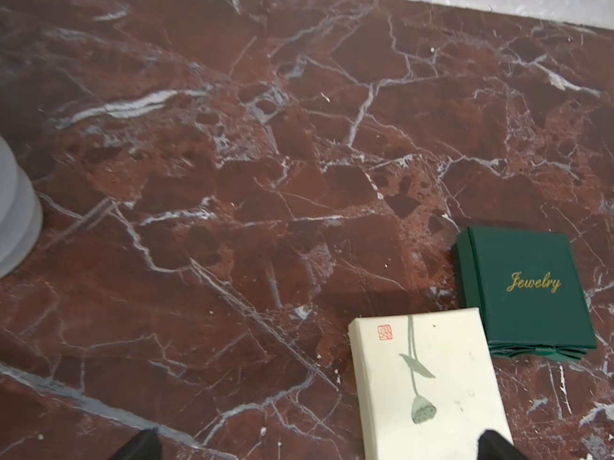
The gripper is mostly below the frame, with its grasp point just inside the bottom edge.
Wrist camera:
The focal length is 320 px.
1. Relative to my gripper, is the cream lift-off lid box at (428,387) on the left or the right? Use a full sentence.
To reach the cream lift-off lid box at (428,387), the hand has to go right.
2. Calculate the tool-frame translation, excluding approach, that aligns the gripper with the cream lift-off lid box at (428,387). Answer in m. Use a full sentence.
It's 0.066 m to the right and 0.061 m down in the gripper's frame.
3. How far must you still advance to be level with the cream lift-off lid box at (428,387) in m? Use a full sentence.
Counting only the direction the gripper points, the cream lift-off lid box at (428,387) is ahead of the jaw tips by 0.082 m.
